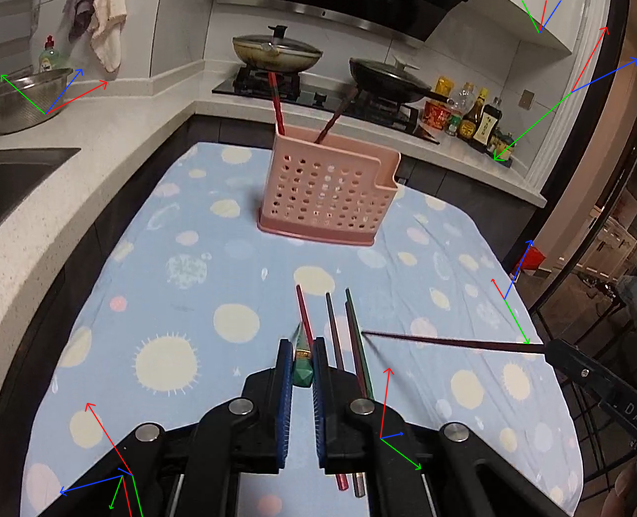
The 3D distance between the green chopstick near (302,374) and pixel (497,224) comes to 122.0cm.
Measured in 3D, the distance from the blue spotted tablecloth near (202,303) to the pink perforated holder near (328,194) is 21.5cm.
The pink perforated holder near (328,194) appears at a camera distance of 40.4cm.
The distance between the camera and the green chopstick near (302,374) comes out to 11.5cm.
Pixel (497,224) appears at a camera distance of 107.8cm.
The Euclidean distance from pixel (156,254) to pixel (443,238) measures 50.8cm.
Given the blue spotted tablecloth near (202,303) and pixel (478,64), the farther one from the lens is pixel (478,64).
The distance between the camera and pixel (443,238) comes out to 57.6cm.
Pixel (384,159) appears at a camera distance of 43.9cm.
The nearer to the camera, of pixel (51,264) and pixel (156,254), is pixel (51,264).
